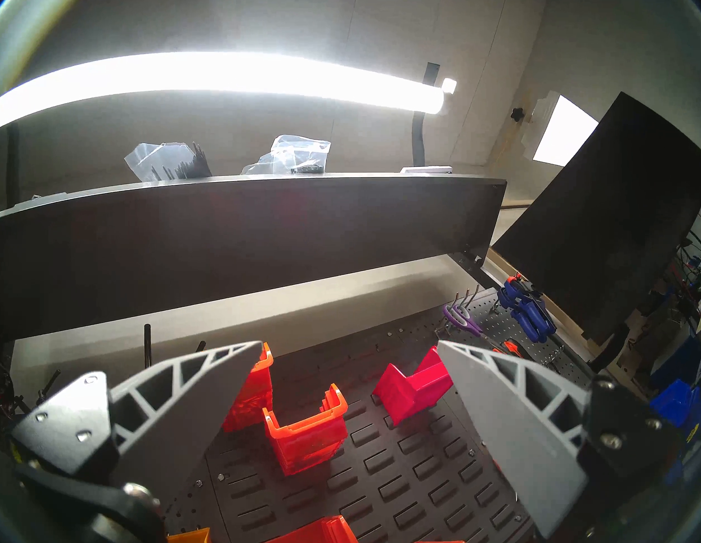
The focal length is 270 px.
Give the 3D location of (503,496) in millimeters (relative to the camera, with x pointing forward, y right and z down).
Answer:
(413, 279, 411)

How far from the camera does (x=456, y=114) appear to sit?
200.2cm

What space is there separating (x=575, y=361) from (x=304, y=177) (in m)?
0.882

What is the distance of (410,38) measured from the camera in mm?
1477

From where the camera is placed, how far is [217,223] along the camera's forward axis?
48.3 cm

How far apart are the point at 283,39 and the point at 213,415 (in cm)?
170.1

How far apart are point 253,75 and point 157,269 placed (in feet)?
1.427

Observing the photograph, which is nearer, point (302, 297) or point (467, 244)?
point (302, 297)

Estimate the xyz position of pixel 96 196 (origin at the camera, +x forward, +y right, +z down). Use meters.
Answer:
(0.349, -0.389, -0.116)

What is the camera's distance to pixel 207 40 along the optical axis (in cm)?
107.1

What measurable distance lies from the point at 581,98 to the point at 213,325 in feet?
9.231

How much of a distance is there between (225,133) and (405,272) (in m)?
1.253

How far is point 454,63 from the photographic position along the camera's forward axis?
1.713m

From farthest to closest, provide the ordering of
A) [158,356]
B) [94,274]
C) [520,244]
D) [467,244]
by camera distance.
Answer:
[467,244] > [520,244] > [158,356] > [94,274]

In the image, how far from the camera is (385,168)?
2.068m

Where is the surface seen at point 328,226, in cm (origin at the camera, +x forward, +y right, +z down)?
(61.3, -4.8, -10.0)

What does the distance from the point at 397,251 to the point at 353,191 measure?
0.277m

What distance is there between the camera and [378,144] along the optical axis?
189.8cm

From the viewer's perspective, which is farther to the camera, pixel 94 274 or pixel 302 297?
pixel 302 297

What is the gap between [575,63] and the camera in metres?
1.635

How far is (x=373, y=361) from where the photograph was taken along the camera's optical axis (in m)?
0.594

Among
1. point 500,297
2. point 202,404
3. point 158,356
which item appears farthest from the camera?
point 500,297

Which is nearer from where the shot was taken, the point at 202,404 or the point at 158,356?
the point at 202,404
